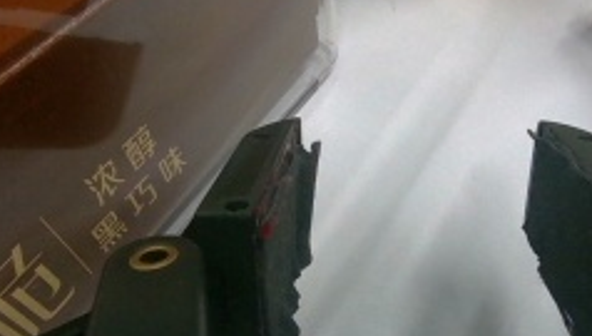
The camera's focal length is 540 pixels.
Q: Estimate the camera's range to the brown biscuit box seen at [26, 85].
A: 83 millimetres.
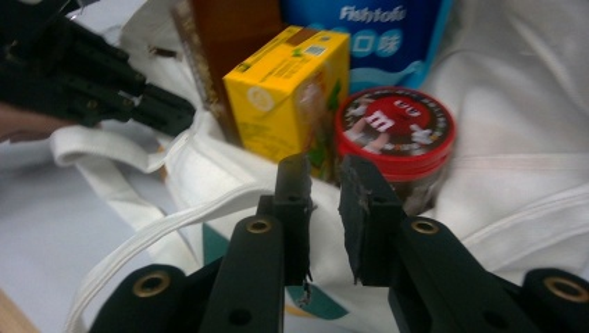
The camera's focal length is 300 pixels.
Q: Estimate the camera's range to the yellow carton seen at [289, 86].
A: 138 millimetres.
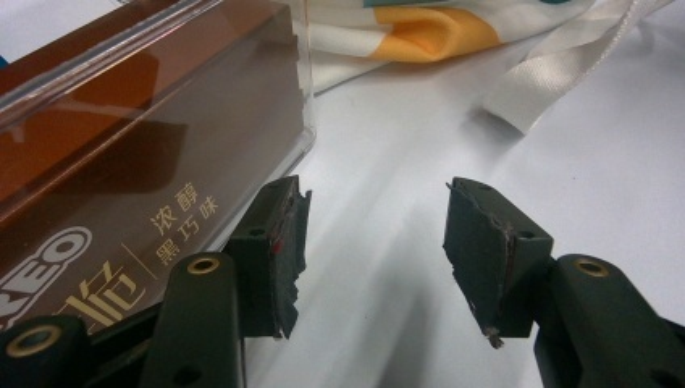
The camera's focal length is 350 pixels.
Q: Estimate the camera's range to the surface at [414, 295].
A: 117 millimetres.
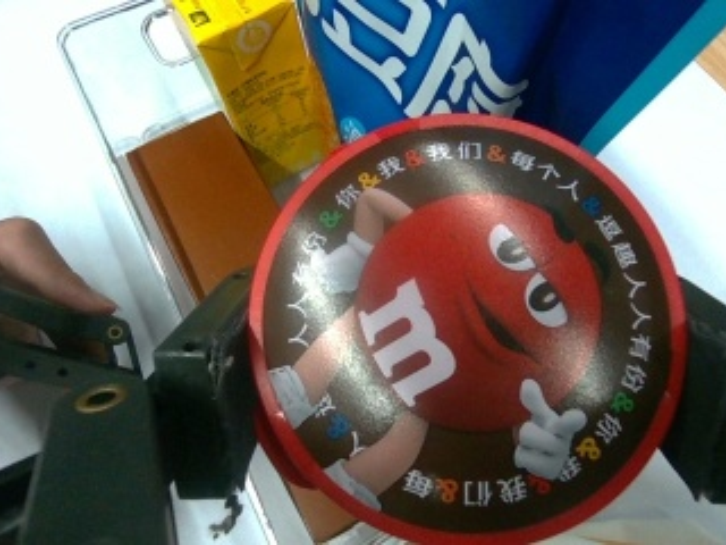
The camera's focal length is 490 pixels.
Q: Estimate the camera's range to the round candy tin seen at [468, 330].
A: 77 millimetres.
